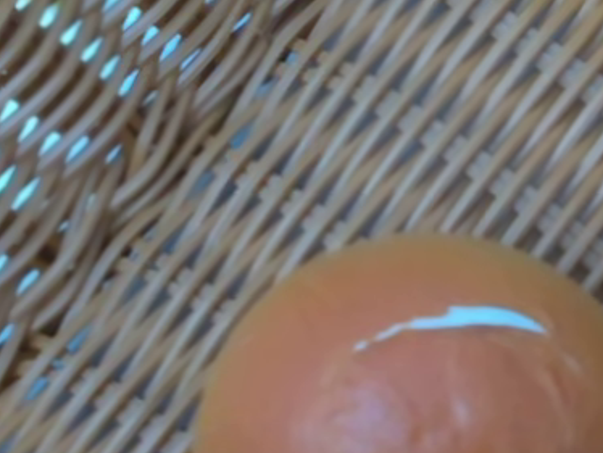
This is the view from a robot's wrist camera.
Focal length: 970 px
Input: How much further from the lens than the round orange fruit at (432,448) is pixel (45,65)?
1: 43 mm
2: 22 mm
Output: 1
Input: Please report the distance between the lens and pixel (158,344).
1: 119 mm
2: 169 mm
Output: 2
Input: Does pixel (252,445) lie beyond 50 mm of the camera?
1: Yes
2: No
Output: 1
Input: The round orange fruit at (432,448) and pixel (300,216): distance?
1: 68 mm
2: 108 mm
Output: 1
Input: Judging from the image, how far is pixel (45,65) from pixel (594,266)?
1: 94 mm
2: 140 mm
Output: 1
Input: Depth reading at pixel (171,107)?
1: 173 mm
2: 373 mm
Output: 1
